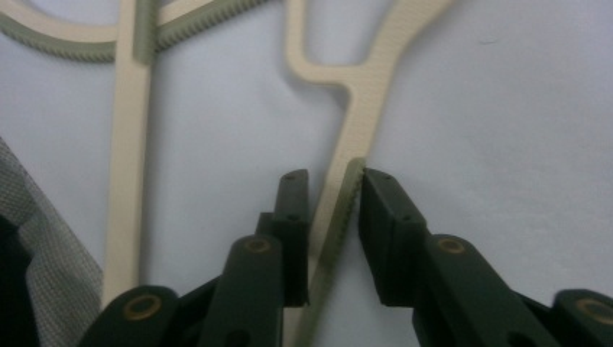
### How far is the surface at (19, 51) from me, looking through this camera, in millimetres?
Maybe 115 millimetres.

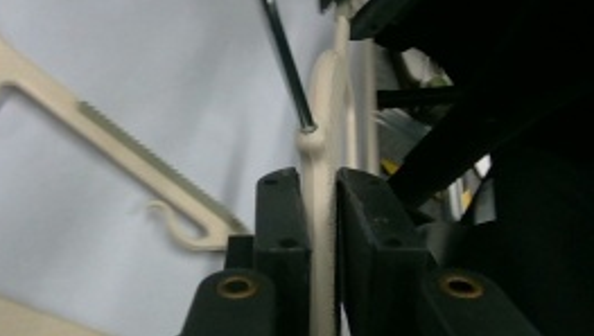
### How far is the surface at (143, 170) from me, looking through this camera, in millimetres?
Maybe 179 millimetres.

